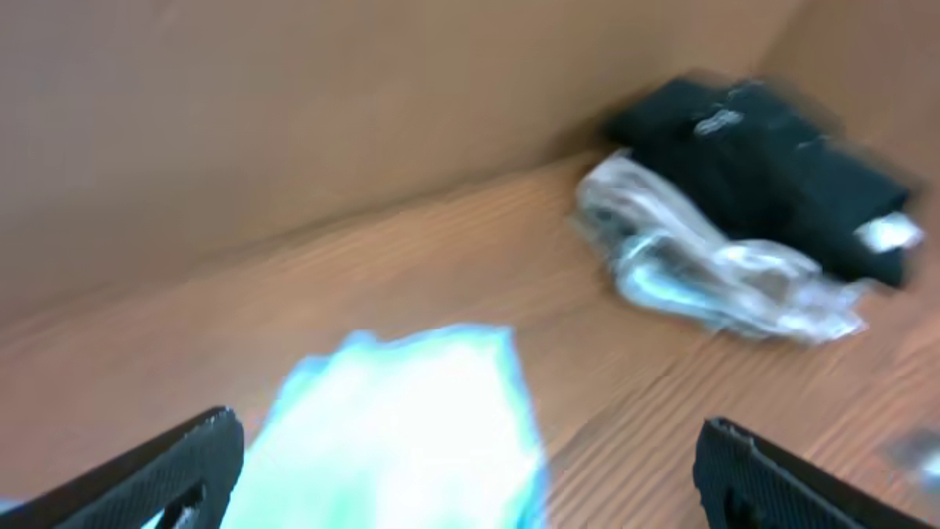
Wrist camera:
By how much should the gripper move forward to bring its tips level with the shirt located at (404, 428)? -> About 18.7 centimeters.
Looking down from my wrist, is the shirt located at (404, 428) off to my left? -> Yes.
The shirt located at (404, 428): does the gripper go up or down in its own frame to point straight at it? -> Down.
